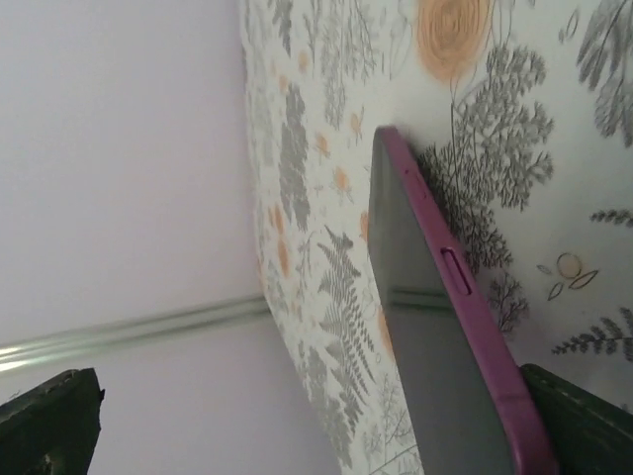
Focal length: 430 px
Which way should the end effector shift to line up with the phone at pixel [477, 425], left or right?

Right

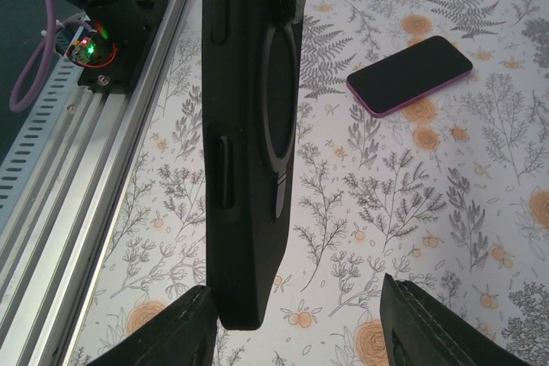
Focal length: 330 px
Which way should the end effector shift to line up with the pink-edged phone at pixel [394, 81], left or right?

Right

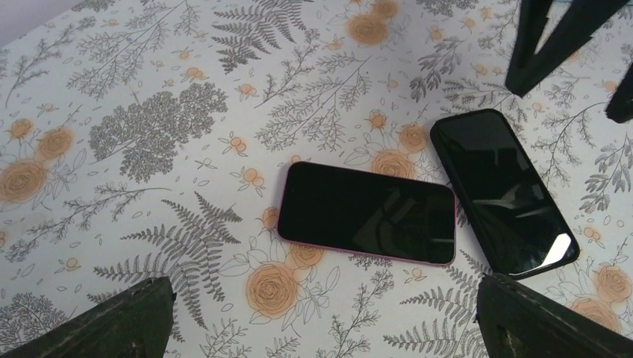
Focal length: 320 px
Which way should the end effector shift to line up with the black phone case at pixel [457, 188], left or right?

Right

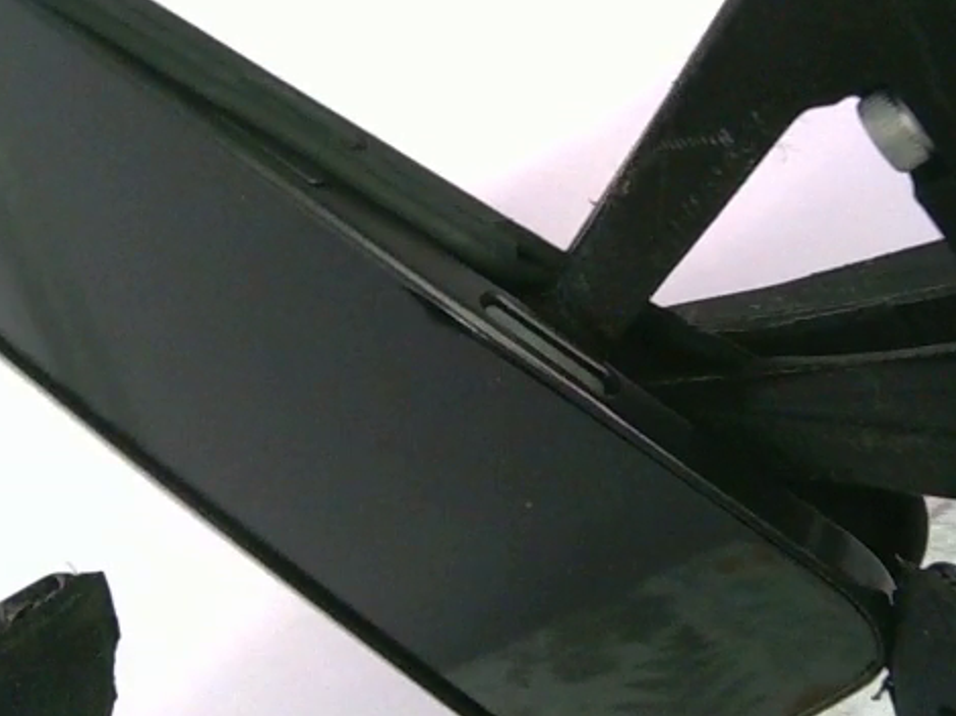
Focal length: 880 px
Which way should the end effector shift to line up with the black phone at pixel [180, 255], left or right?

Left

